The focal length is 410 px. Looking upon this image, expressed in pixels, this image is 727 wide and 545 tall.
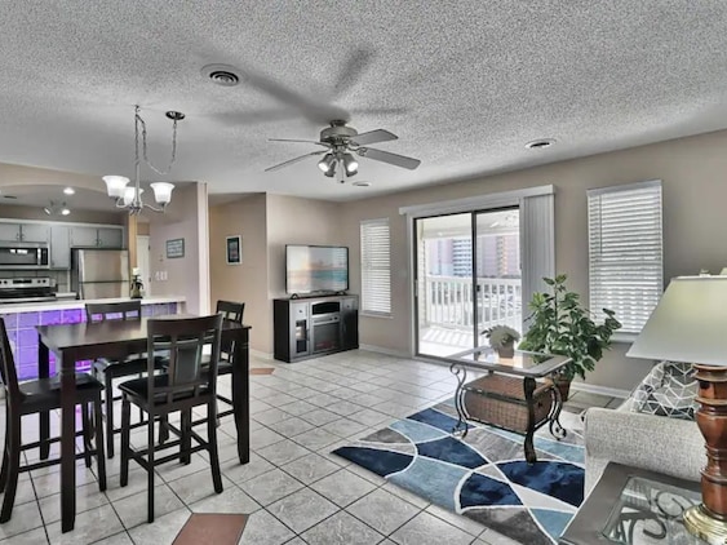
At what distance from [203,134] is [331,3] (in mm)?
1865

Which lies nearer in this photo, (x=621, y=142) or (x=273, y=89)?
(x=273, y=89)

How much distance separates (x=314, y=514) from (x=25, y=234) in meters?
7.08

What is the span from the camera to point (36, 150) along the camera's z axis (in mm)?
3430

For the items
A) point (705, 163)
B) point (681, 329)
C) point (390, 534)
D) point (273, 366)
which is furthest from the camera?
point (273, 366)

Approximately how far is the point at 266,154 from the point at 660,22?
2902 millimetres

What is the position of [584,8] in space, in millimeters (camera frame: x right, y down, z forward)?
(924, -1108, 1754)

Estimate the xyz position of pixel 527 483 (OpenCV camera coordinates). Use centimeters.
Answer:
(96, 124, 245)

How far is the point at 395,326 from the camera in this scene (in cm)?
595

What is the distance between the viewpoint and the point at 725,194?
3.42m

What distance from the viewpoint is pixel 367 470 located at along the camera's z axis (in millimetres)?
2593

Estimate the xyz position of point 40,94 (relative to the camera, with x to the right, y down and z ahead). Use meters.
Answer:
(-1.93, -1.06, 2.36)

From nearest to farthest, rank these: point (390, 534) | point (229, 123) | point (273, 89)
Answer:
point (390, 534) → point (273, 89) → point (229, 123)

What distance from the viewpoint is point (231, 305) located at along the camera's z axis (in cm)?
338

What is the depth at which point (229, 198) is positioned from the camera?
234 inches

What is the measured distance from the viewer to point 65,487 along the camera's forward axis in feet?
6.46

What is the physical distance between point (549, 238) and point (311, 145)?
8.64 ft

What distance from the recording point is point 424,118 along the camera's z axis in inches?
116

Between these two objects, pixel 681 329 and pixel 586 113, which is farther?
pixel 586 113

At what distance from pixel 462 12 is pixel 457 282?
13.0 ft

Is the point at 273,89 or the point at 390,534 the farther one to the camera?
the point at 273,89

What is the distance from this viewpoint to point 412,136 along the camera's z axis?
10.9 ft

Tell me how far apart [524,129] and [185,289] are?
429 centimetres
